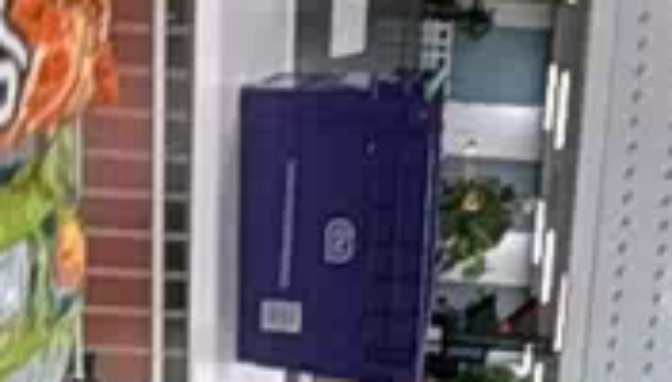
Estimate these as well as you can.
Let me know the depth of the point at (265,204). Measure in centimetres. Format: JSON Answer: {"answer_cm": 144}
Let me know the depth of the point at (32,1). Measure in centimetres. Format: JSON Answer: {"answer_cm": 40}
Let me know the depth of the point at (456,223). Measure in centimetres. Format: JSON Answer: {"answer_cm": 921}
Let me know the depth of the point at (418,181). Measure in centimetres. Format: JSON Answer: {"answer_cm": 136}
Let me know the depth of the point at (211,227). Measure in centimetres. Format: JSON Answer: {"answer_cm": 132}
